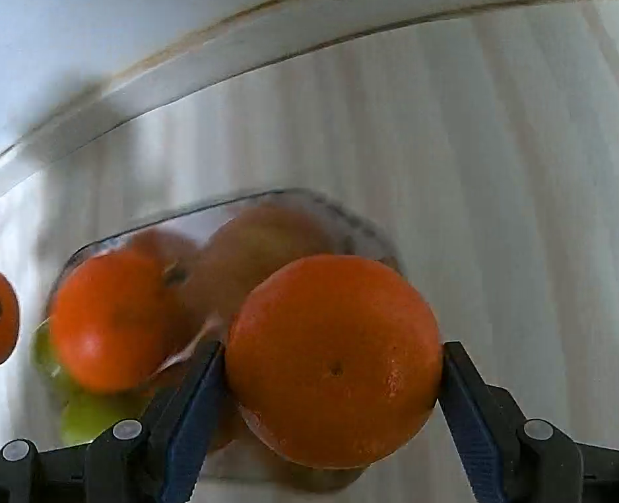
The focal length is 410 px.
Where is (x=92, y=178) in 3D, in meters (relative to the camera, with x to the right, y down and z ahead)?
(-0.190, -0.063, 0.317)

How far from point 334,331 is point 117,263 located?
155 millimetres

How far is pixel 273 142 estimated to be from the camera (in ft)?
0.86

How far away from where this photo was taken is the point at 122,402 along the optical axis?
214mm

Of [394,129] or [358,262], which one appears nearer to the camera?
[358,262]

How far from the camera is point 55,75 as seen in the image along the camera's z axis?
24.8cm

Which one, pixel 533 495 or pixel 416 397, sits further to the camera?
pixel 416 397

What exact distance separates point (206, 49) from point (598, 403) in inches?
12.91

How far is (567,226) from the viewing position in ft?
0.63

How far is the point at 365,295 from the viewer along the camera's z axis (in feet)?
0.33

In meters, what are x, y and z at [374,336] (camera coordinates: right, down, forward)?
(0.016, 0.021, 0.097)

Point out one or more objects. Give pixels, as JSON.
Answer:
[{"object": "plate", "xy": [268, 202]}]

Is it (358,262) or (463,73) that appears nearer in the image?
(358,262)

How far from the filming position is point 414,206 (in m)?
0.22

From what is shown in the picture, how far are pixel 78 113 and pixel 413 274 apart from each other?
0.943 ft

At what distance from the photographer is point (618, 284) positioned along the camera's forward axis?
17.6cm

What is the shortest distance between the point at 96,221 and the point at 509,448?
1.082ft

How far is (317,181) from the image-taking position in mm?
246
